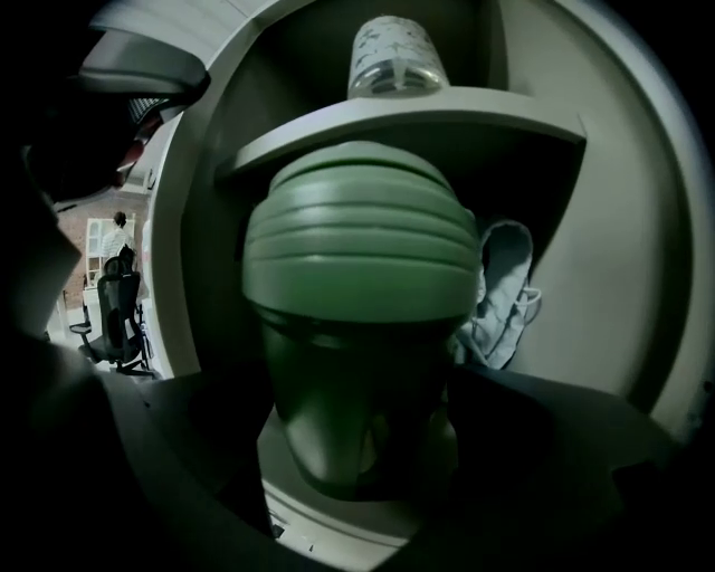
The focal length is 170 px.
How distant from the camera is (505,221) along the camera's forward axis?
10.3cm

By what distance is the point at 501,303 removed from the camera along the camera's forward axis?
0.412 ft

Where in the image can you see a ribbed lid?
(358,258)

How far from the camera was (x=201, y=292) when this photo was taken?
129 millimetres

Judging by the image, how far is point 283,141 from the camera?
92 millimetres

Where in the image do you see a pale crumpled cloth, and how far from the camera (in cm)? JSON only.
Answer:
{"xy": [503, 296], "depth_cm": 12.5}

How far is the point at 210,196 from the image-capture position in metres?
0.120

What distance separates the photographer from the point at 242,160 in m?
0.107

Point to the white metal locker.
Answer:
(626,280)

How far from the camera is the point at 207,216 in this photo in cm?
12.2

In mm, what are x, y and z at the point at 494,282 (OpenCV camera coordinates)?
(126, -3, 133)

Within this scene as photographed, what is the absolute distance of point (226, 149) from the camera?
0.119 metres

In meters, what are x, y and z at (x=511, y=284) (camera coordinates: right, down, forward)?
(0.135, 0.000, 0.120)
